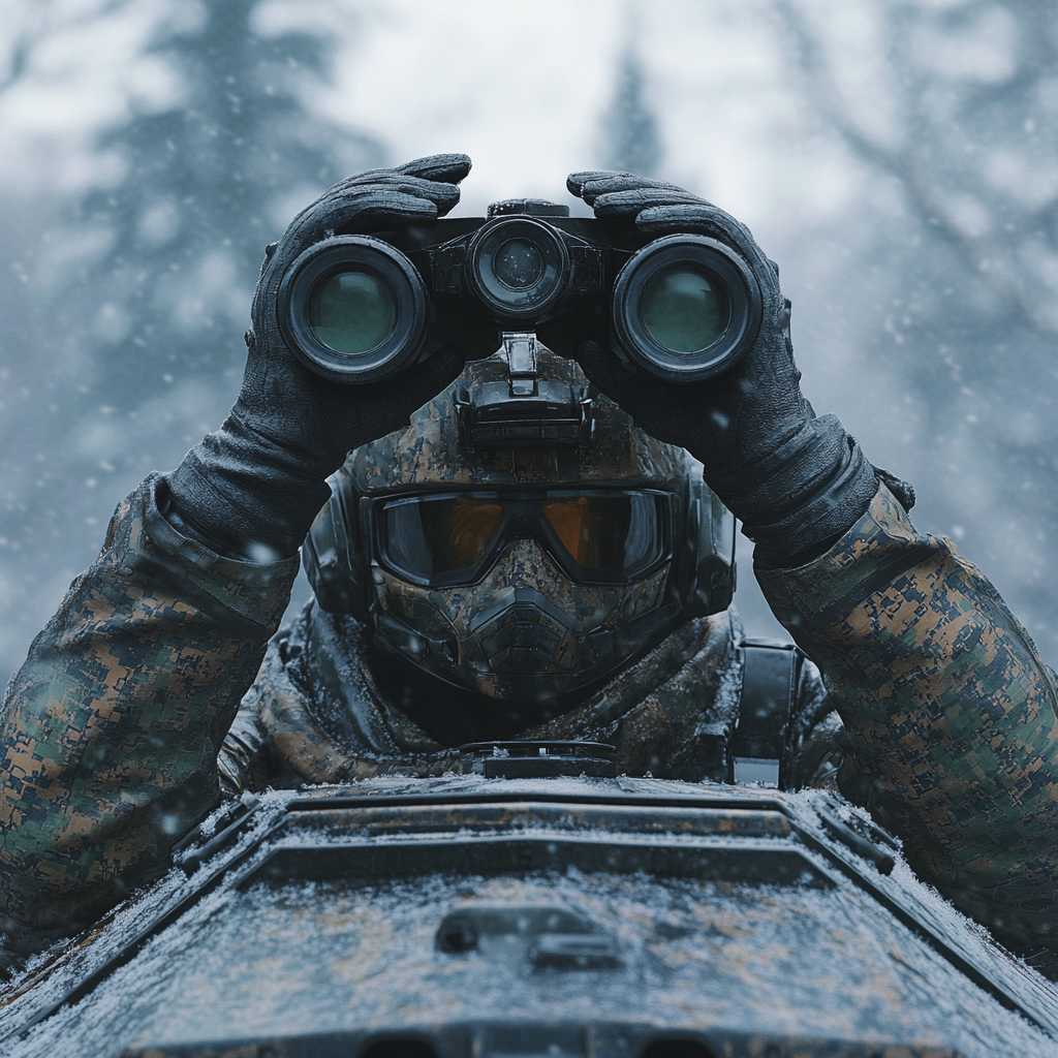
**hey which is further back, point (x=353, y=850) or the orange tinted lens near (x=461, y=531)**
The orange tinted lens near (x=461, y=531).

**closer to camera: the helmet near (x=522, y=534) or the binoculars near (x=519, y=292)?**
The binoculars.

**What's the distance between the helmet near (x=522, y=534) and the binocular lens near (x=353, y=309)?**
~8.7 inches.

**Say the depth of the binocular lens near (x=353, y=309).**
~25.0 inches.

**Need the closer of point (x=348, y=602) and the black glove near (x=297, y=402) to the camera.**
The black glove near (x=297, y=402).

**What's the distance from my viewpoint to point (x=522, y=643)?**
~31.4 inches.

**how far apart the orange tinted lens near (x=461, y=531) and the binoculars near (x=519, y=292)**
~8.7 inches.

